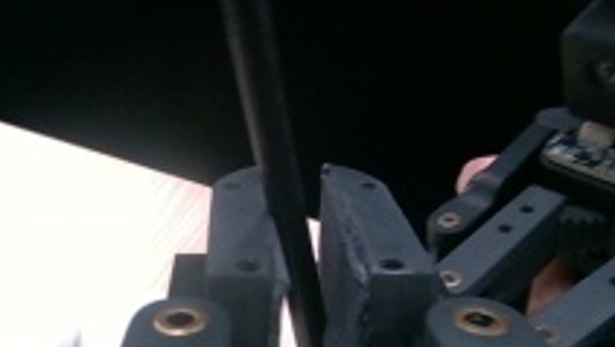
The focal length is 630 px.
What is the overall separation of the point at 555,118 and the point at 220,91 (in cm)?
101.5

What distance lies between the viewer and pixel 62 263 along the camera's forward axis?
0.451 m

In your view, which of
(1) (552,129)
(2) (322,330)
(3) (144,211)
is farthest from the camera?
(3) (144,211)

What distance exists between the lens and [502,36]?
953mm

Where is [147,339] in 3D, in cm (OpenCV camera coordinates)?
(-1.7, 1.7, 6.5)

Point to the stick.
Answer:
(257, 94)

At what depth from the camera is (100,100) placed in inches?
50.26

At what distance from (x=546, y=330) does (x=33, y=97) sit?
4.514ft

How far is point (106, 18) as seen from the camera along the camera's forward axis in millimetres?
1195

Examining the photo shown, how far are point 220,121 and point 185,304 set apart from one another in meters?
1.150

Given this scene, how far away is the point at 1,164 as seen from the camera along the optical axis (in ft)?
1.829

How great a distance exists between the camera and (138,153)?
1.299 metres

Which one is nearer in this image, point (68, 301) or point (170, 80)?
point (68, 301)

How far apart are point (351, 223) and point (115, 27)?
1.207 metres

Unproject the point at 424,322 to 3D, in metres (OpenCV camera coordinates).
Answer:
(0.013, 0.017, 0.074)

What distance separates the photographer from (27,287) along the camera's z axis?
16.53 inches

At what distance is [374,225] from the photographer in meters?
0.087

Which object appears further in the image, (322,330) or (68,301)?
(68,301)
